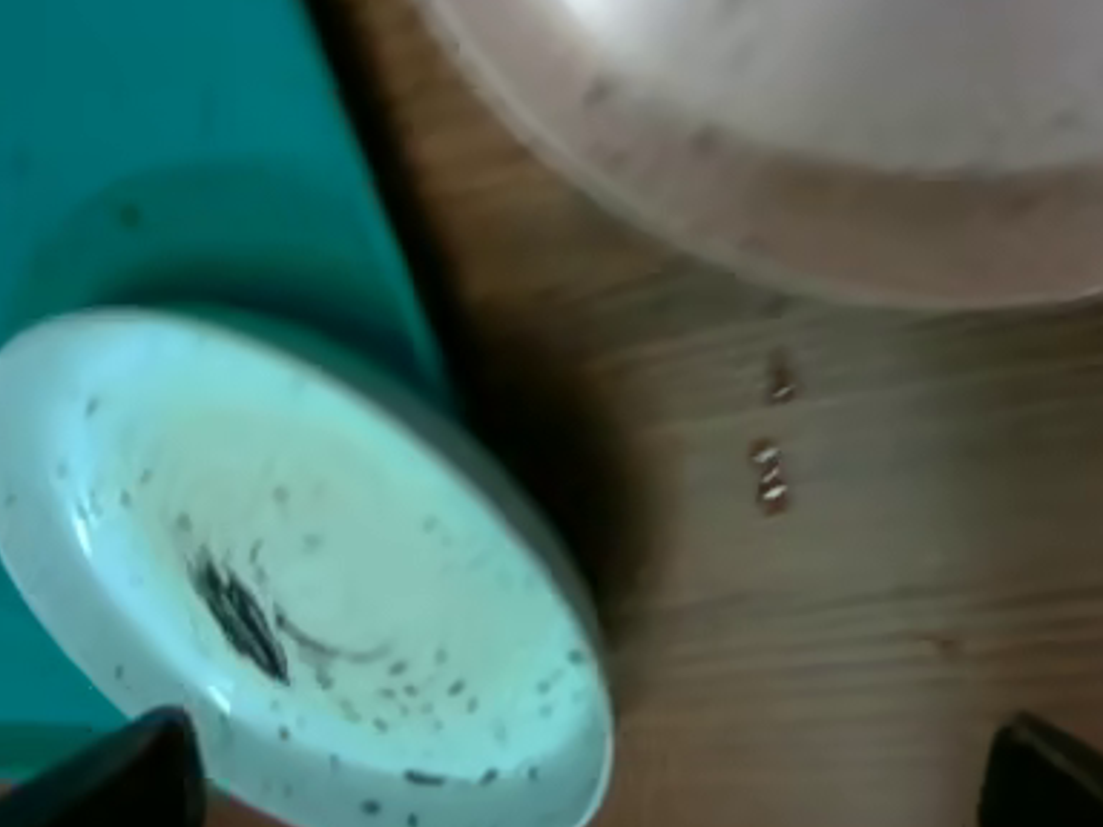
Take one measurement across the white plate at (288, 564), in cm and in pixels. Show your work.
Real size ≈ 19.1 cm
Opposite edges: (4, 351), (595, 803)
Size in the image = √((595 - 4)² + (803 - 351)²) = 744 px
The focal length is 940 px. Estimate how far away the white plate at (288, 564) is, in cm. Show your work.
Depth = focal length × real size / size in the image = 940 × 19.1 / 744 = 24.1 cm
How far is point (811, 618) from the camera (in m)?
0.23
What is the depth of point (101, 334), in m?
0.23
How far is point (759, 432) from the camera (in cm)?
20.9
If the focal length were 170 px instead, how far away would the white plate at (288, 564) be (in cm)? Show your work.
Depth = focal length × real size / size in the image = 170 × 19.1 / 744 = 4.4 cm
